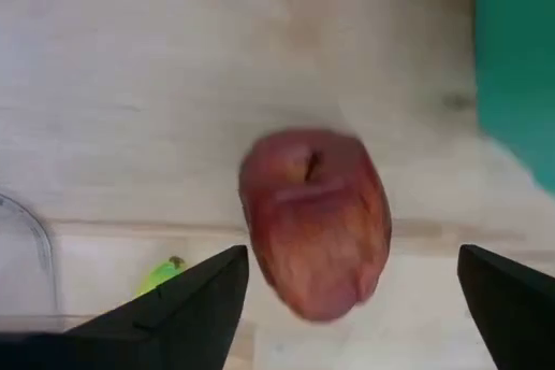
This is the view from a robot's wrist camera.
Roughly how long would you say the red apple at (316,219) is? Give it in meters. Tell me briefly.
The length of the red apple at (316,219) is about 0.082 m.
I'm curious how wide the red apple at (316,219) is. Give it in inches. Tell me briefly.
A grasp on the red apple at (316,219) requires a jaw opening of about 2.0 in.
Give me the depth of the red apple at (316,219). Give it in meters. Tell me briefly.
From the lens, the red apple at (316,219) is about 0.117 m away.
